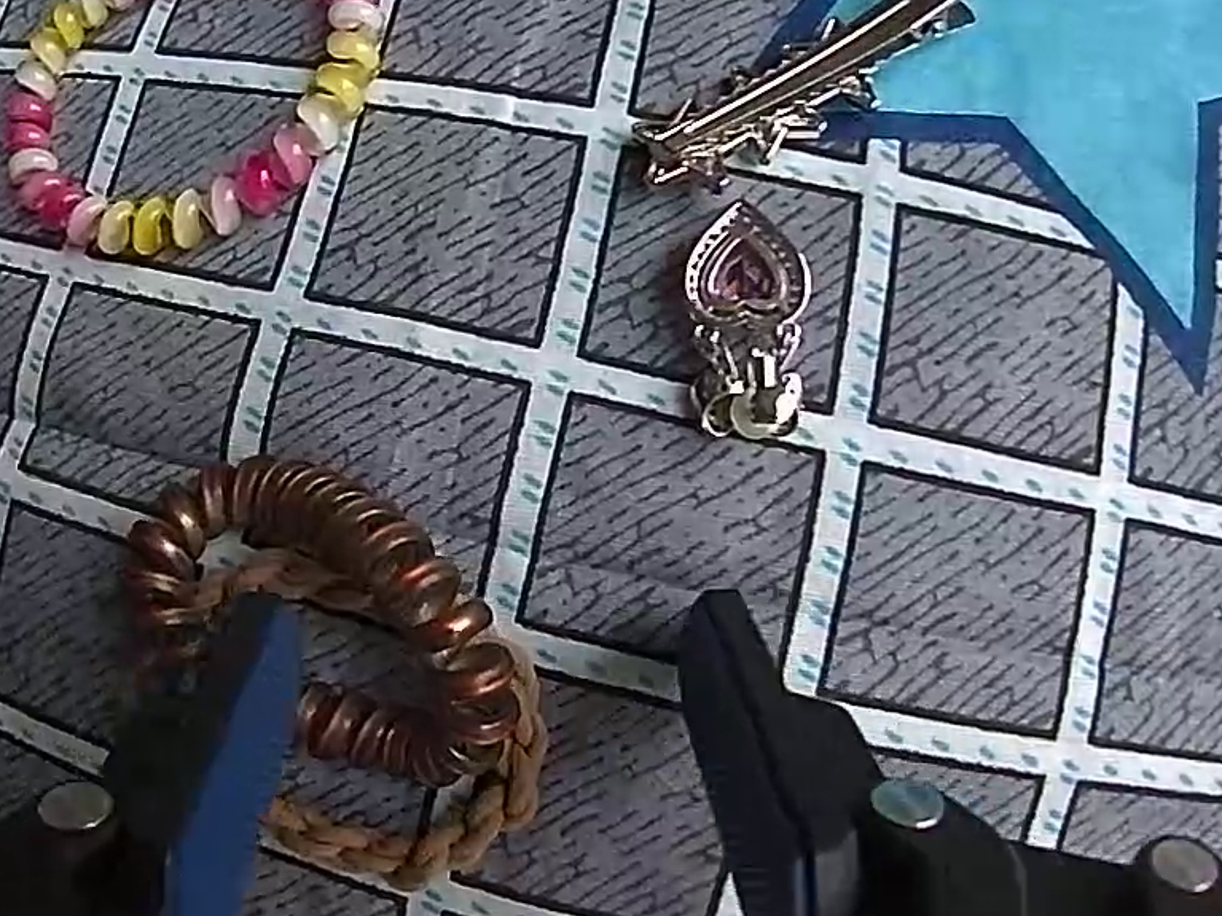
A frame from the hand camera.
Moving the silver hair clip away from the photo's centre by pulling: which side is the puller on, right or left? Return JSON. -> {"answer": "right"}
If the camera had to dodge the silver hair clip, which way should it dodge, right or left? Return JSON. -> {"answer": "left"}
